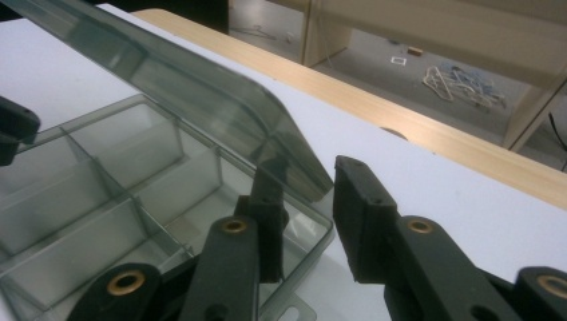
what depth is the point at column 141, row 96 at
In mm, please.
242 mm
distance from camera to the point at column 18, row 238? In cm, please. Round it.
17 cm
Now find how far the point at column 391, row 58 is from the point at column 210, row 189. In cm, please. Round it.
214 cm
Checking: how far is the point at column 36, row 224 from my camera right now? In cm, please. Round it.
18 cm
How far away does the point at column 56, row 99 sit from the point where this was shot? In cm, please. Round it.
30 cm
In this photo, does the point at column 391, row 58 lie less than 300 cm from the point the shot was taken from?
yes
